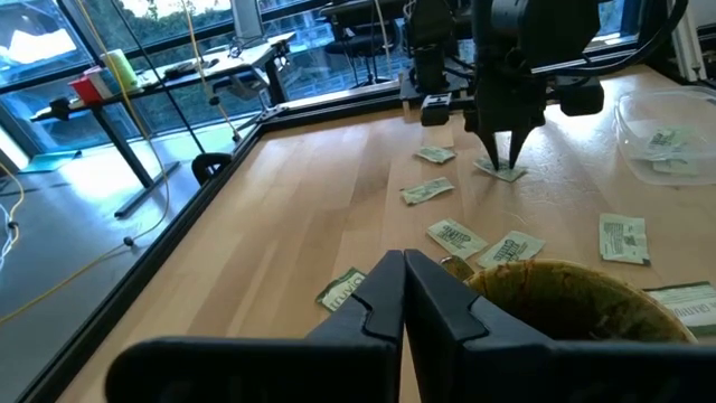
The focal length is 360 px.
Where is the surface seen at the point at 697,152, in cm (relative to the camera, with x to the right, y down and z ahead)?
(33.7, -5.2, 35.9)

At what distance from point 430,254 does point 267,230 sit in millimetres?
226

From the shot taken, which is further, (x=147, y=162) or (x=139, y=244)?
(x=147, y=162)

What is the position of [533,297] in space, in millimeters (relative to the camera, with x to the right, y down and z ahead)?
(90, 48, 188)

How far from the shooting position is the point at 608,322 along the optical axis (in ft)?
0.56

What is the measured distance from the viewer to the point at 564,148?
471 millimetres

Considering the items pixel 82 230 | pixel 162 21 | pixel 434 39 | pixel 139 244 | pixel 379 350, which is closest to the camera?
pixel 379 350

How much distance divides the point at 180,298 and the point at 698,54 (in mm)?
793

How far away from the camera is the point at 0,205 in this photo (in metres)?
3.66

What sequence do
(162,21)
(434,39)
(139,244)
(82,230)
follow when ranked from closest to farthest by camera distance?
(434,39), (139,244), (82,230), (162,21)

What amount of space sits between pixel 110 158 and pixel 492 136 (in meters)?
4.84

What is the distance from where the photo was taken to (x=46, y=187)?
3924mm

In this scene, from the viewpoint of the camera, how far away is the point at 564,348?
35 mm

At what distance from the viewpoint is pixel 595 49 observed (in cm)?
67.6

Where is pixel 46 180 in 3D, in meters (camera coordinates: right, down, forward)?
(-3.600, -0.278, 4.100)

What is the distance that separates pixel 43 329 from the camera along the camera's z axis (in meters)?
1.93

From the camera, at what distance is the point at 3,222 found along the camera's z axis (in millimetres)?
3356

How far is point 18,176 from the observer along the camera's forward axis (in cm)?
445.7

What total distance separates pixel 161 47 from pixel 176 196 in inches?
57.98

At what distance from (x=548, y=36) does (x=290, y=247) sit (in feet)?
1.12

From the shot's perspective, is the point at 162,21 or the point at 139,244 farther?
the point at 162,21

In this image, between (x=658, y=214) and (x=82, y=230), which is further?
(x=82, y=230)

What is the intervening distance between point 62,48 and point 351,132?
422.2cm
